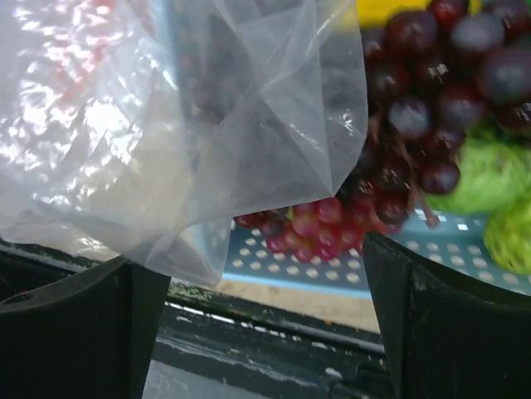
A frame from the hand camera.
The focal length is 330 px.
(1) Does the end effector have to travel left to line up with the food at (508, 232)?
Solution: no
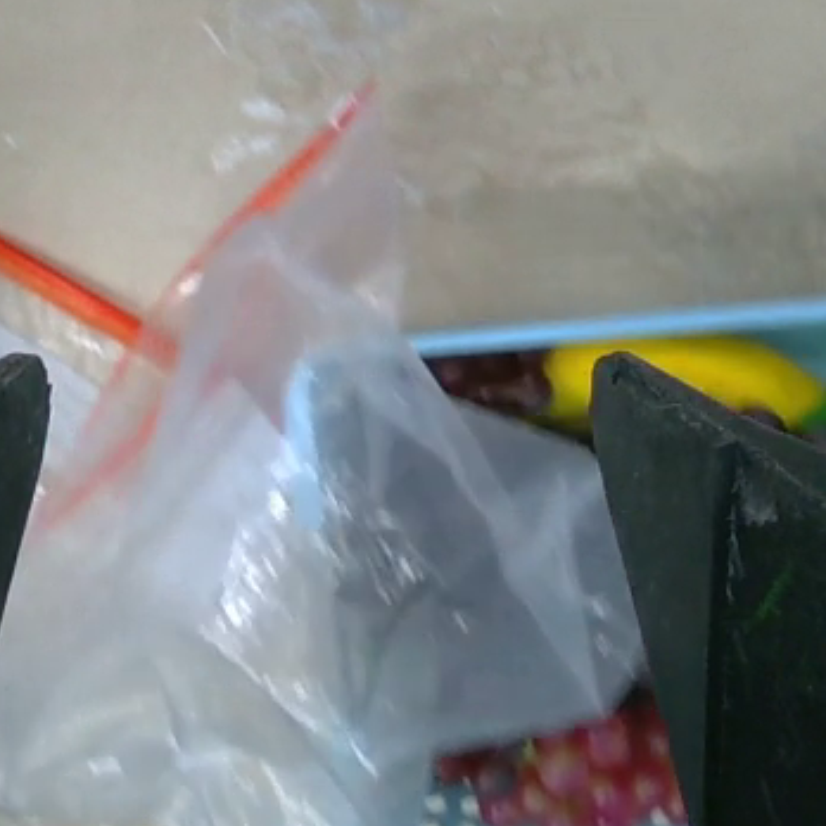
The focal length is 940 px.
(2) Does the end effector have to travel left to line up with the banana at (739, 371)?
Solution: no
